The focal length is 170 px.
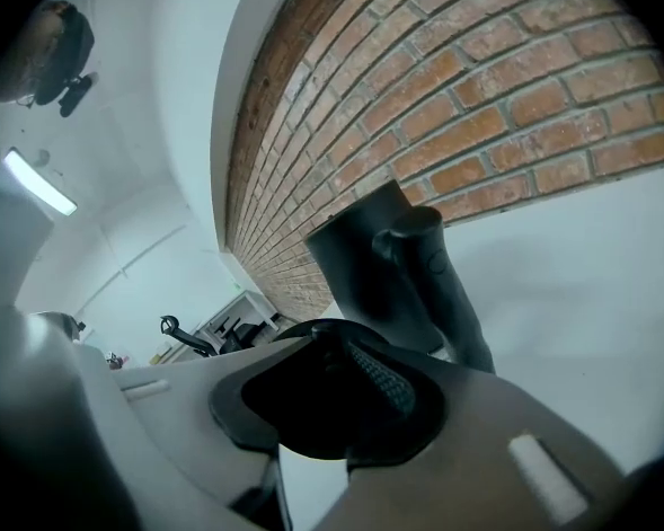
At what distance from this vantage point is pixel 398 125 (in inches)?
9.98

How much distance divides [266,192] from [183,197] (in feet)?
8.901

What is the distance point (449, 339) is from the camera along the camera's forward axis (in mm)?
73

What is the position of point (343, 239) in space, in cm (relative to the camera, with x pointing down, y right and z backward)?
(-1.8, 0.8, -11.6)

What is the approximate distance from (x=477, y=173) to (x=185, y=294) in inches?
121.21

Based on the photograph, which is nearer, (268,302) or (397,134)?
(397,134)

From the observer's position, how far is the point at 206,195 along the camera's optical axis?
0.942 meters

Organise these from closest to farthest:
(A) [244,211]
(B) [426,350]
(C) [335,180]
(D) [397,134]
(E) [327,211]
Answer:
(B) [426,350] < (D) [397,134] < (C) [335,180] < (E) [327,211] < (A) [244,211]

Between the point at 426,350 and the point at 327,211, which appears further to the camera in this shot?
the point at 327,211

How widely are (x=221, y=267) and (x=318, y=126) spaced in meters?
2.648

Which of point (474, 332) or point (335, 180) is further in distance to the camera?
point (335, 180)

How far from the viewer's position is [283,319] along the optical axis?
2471 mm

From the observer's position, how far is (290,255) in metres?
0.935

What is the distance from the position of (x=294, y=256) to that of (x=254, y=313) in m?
1.976

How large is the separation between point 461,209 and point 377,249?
0.293 metres

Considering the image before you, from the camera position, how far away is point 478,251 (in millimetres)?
200

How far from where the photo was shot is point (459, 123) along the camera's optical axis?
7.36 inches

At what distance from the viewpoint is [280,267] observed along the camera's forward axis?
1192mm

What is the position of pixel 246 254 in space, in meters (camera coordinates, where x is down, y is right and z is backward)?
(-0.117, -0.917, -1.705)

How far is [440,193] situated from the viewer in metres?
0.286

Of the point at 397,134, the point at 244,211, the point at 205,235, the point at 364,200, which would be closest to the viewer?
the point at 364,200

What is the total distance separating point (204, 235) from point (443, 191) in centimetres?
302.4

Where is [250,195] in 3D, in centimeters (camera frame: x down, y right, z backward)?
(-37.7, -44.1, -82.9)
